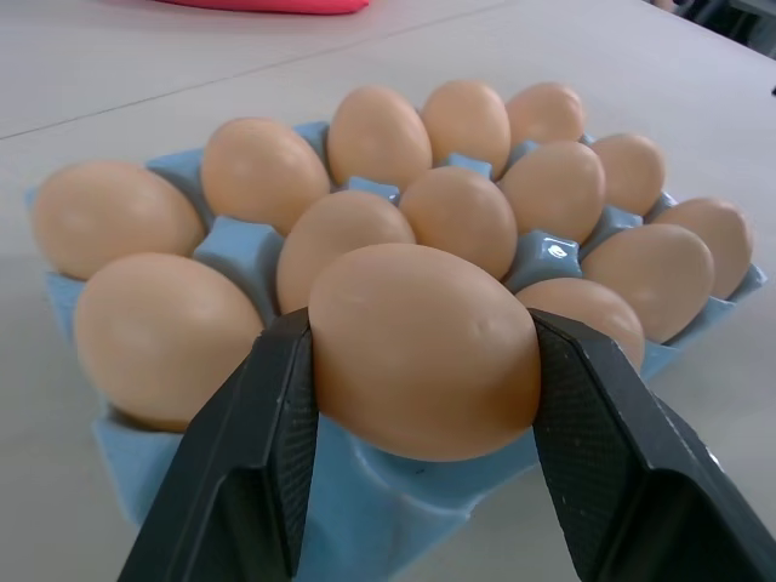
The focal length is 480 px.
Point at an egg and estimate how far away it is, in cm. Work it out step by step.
Location: (165, 326)
Edge pixels: (103, 393), (209, 268)
Span in pixels = √((209 - 103)² + (393 - 268)²) = 164 px
Physical span ≈ 3.7 cm
Distance = focal length · physical span / span in pixels = 480 · 3.7 / 164 = 10.8 cm
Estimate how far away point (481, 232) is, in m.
0.152
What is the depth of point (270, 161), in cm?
14.5
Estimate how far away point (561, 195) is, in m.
0.164
